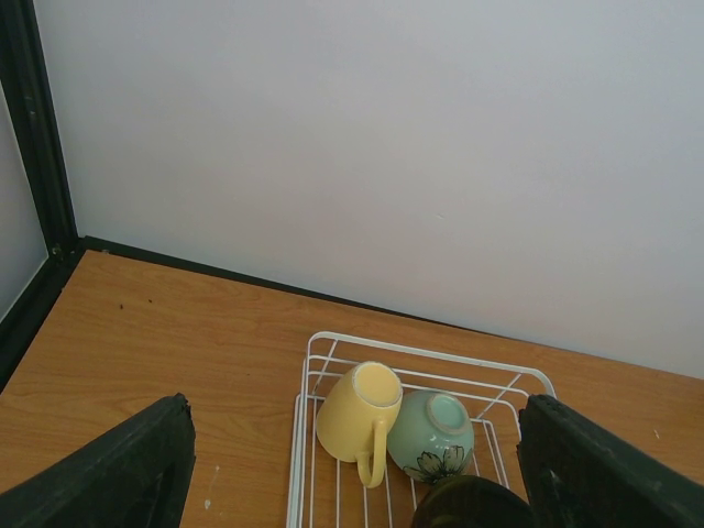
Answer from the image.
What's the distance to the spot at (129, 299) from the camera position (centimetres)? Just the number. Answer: 54.4
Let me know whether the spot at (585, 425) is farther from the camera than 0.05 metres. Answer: Yes
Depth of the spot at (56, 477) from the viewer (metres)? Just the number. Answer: 0.059
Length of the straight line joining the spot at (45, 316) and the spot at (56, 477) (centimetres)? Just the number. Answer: 57.4
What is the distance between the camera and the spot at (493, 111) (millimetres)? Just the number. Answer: 444
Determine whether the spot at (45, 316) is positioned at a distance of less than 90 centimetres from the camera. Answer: Yes
